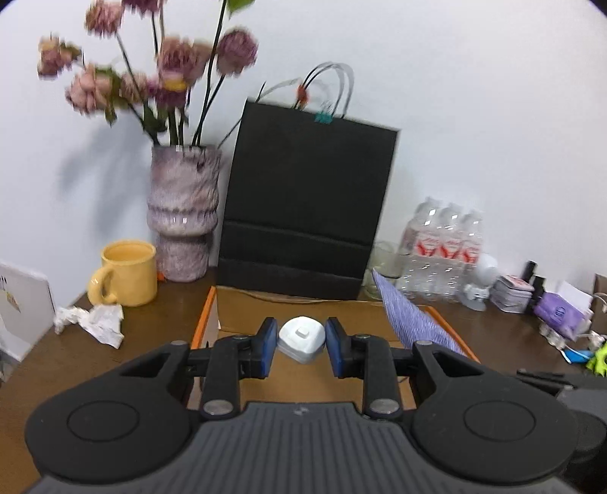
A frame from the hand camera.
Prompt: Is the black paper bag at pixel <307, 201> in front of the open cardboard box at pixel <243, 304>, as seen from the camera?
Response: no

Prompt: camera-to-yellow mug at pixel <127, 274> minus camera-to-small white adapter at pixel <302, 339>? (Unit: inches) Leave out the unit.
Response: 9.4

Prompt: How far back from the lens is the brown counter at pixel <152, 334>? (Unit: inches) Leave out the unit.
Response: 13.7

Prompt: Checking: how far is the surface at <499, 360> from my camera right now? (Unit: inches) Leave out the unit.
Response: 16.4

Prompt: Is the surface at <105, 143> less than 8 inches out from the lens?
Response: no

